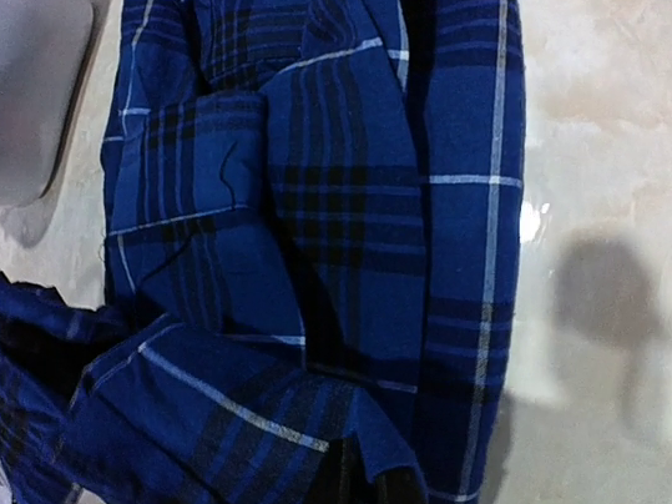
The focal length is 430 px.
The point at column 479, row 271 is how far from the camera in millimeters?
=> approximately 146 mm
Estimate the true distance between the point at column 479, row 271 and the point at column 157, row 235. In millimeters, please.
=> approximately 134 mm
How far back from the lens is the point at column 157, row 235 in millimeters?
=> approximately 177 mm
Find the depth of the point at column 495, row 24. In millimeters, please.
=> approximately 141 mm
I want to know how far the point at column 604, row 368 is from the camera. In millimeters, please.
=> approximately 136 mm
